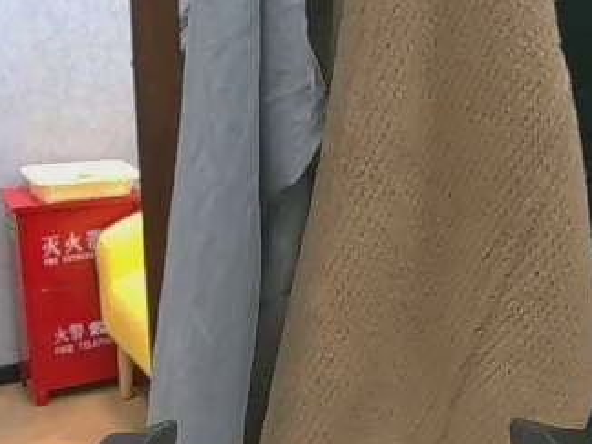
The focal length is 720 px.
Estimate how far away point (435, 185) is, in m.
0.33
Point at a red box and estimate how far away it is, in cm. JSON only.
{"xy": [68, 351], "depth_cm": 199.1}
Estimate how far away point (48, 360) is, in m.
1.97
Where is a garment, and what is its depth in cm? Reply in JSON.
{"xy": [251, 123], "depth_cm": 30.1}
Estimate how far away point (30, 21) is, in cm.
192.9
